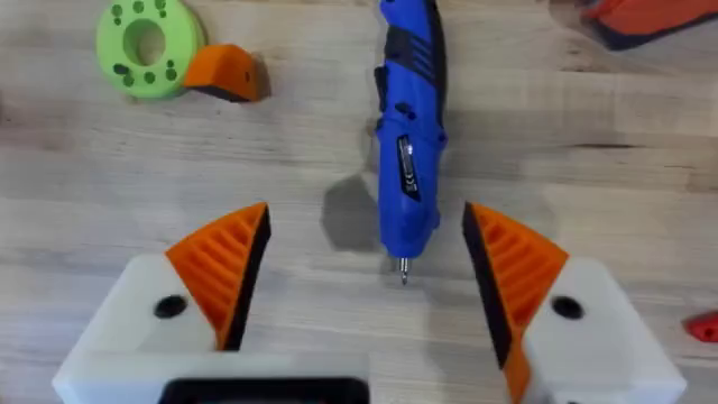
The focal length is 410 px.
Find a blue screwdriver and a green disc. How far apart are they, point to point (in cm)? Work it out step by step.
Blue screwdriver: pixel (410, 76), depth ≈ 30.6 cm
Green disc: pixel (132, 17), depth ≈ 33.5 cm
Gap across the image ≈ 23.1 cm
Depth gap = 33.5 - 30.6 = 2.9 cm
Total distance = √(gap across the image² + depth gap²) = √(23.1² + 2.9²) = 23.3 cm
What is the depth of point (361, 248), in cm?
36.2
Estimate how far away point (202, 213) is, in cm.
37.0
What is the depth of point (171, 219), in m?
0.373
